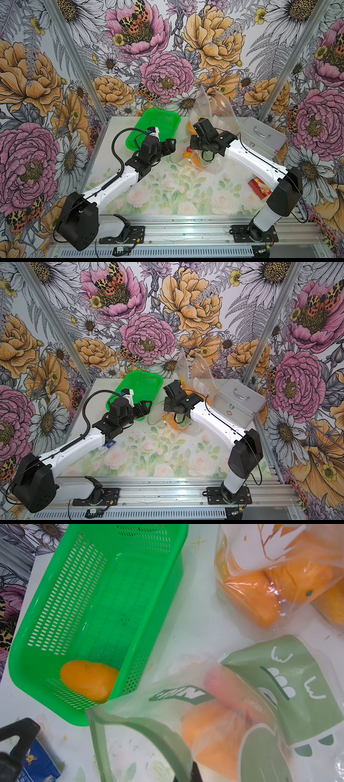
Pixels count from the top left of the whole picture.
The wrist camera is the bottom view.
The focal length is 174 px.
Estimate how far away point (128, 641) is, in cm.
36.2
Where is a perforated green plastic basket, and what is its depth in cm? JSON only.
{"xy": [31, 636], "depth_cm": 33.2}
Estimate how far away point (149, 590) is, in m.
0.37
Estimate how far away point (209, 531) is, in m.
0.36
